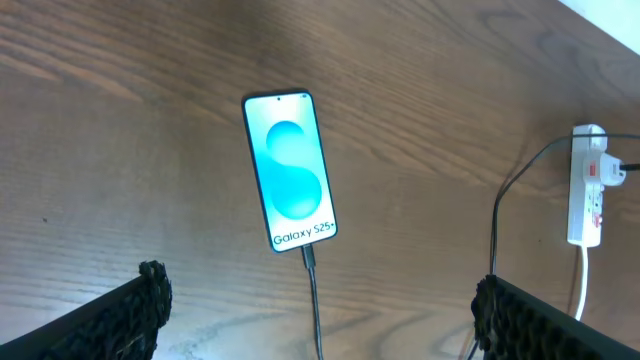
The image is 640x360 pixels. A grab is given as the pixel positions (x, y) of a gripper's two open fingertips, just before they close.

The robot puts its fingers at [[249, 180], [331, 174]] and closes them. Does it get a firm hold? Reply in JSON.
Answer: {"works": true}

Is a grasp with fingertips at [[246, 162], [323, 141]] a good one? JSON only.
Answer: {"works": true}

